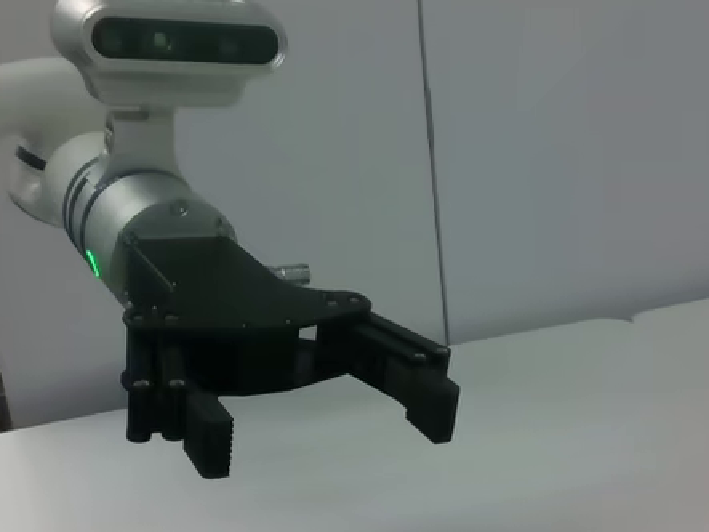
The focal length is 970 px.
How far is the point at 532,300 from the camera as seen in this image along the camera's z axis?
0.900 metres

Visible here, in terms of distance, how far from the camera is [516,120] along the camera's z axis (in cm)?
85.5

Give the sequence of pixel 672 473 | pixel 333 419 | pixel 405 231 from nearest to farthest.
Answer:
1. pixel 672 473
2. pixel 333 419
3. pixel 405 231

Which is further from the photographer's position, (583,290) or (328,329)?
(583,290)

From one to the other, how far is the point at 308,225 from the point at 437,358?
485 mm

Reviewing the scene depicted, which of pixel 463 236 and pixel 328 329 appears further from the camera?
pixel 463 236

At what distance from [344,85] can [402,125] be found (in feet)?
0.200

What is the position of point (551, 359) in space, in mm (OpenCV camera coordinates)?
(162, 78, 809)

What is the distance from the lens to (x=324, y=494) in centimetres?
62.9

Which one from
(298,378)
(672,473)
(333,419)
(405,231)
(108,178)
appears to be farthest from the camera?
(405,231)

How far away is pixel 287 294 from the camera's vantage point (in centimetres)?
37.5

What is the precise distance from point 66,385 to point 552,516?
0.451 metres

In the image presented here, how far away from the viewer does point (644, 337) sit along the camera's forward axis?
0.837 meters

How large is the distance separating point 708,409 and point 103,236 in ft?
1.505

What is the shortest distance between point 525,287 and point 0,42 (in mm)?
493

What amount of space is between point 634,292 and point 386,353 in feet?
1.978

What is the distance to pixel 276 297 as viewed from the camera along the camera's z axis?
1.217 ft

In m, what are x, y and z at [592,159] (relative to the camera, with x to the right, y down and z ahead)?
(0.210, -0.094, 0.878)

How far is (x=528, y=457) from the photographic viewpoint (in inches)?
25.47

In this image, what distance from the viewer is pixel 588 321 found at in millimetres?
891

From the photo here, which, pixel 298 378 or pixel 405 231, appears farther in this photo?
pixel 405 231

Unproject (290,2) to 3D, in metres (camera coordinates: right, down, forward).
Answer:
(-0.052, -0.211, 0.786)

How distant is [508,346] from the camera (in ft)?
2.789
